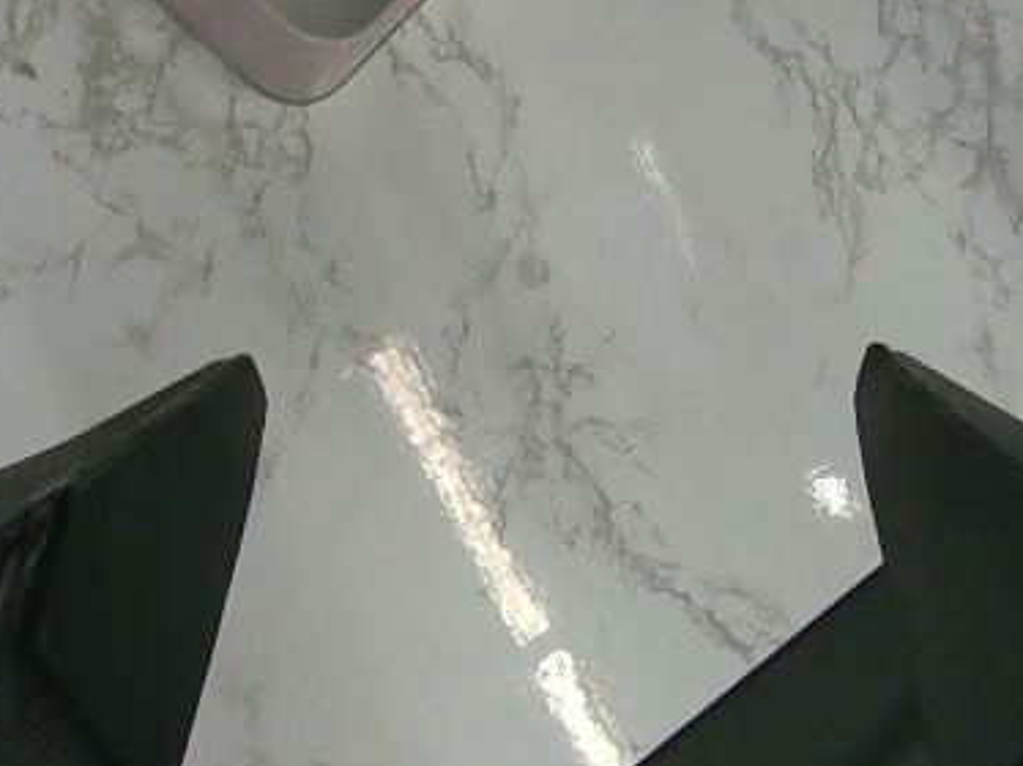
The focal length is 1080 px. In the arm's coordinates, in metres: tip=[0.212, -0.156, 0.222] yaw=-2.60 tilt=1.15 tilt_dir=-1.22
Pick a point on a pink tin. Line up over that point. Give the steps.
Pink tin: at (263, 56)
Spot straight below the gripper: (298, 443)
Offset right in the image ≈ -0.022 m
Offset up in the image ≈ 0.115 m
Image right, in the arm's axes = (cos(yaw), sin(yaw)) = (cos(-2.60), sin(-2.60)) = (-0.857, -0.516)
Image up, in the arm's axes = (-sin(yaw), cos(yaw)) = (0.516, -0.857)
Move = offset right · image right + offset up · image up = -0.022 · (-0.857, -0.516) + 0.115 · (0.516, -0.857) = (0.078, -0.087) m
Goal = tip + move = (0.212, -0.156) + (0.078, -0.087) = (0.290, -0.243) m
Distance to move = √(0.078² + (-0.087)²) = 0.117 m
Lined up already (within 0.02 m)? 0.117 ≥ 0.02, so no
